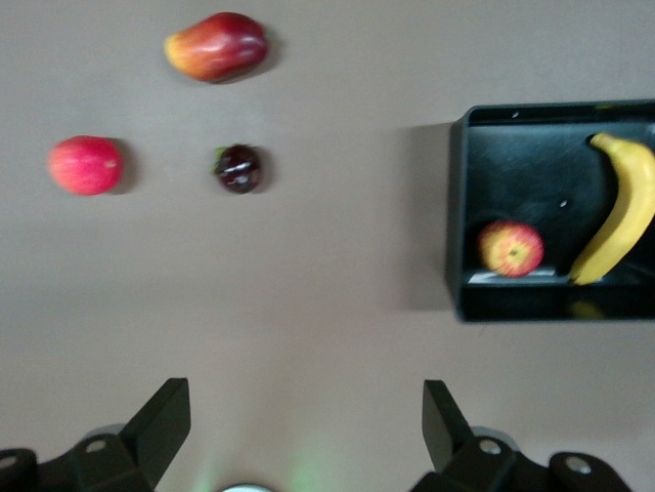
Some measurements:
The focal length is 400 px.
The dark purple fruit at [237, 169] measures 55 mm across.
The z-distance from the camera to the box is 510 mm.
